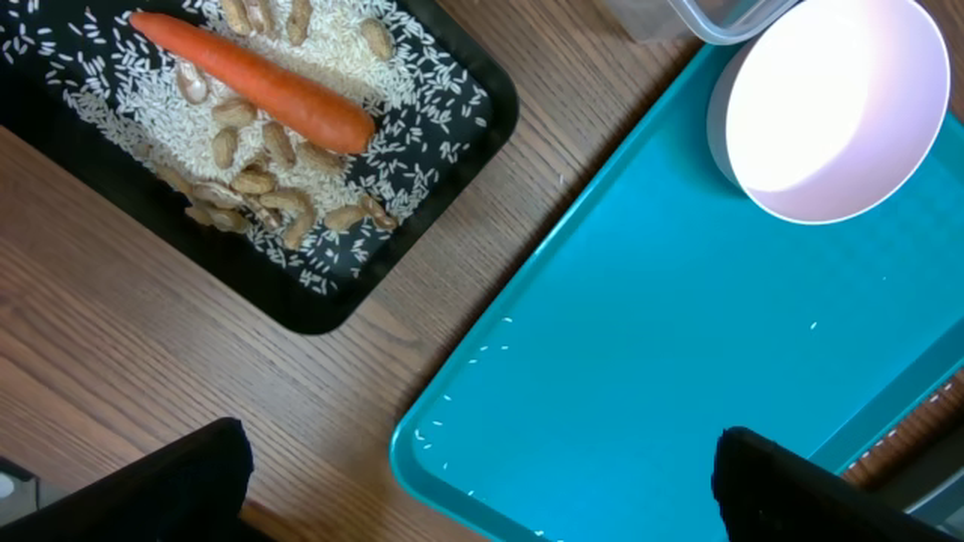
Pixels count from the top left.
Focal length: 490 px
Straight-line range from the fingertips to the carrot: 22 cm.
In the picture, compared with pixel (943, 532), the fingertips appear higher.
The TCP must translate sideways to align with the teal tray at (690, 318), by 14 cm to the right.
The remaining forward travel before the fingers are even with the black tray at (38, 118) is 20 cm.
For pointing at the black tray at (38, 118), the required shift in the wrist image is up.
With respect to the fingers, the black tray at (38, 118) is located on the left.
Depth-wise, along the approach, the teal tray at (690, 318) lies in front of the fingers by 22 cm.
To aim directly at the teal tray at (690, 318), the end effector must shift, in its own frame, down.
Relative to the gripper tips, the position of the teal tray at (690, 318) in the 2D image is higher.
